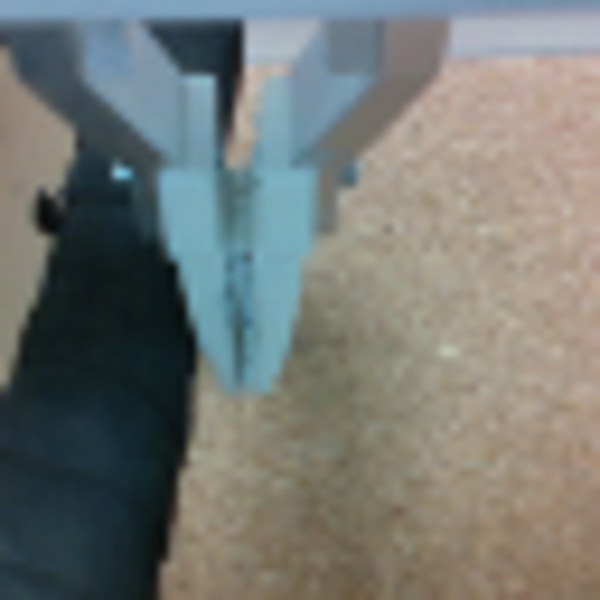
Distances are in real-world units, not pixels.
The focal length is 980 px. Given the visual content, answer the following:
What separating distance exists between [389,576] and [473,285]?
0.393 ft

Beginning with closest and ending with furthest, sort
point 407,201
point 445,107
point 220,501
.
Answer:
point 220,501 < point 407,201 < point 445,107

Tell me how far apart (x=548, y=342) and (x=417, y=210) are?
7.8 cm

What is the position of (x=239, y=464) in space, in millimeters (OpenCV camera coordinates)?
(-20, 55, 325)

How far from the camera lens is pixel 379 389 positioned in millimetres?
341

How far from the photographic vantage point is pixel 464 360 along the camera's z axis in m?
0.346

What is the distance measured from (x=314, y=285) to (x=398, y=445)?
76 mm

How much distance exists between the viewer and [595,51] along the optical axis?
1.462ft

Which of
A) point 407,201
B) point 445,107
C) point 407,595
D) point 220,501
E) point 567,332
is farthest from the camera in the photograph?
point 445,107

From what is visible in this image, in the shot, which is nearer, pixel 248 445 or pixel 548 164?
pixel 248 445

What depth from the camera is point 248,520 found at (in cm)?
31.1

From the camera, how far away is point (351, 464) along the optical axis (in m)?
0.322

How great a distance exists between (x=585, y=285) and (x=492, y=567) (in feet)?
0.389

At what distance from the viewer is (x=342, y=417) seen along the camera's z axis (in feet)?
1.097

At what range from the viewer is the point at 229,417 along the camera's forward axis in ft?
1.105

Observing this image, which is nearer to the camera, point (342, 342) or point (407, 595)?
point (407, 595)

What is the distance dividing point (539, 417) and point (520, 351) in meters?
0.028

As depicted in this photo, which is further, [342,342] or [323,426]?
[342,342]

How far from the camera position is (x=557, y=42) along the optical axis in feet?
1.452

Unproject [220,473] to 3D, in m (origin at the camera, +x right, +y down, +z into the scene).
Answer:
(-0.026, 0.057, 0.323)

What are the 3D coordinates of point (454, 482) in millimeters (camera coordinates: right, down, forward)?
(49, 59, 316)

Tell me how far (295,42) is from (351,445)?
0.226 meters

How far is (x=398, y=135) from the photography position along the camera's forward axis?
1.382ft
